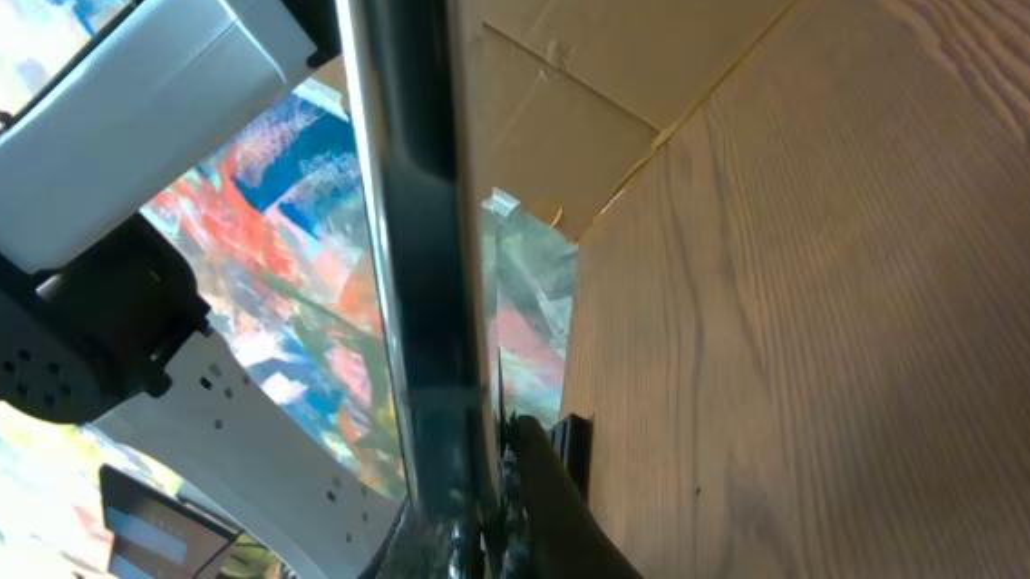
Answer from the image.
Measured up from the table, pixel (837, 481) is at 0.0 cm.
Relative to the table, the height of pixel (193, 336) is 32.7 cm.
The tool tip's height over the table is 23.5 cm.
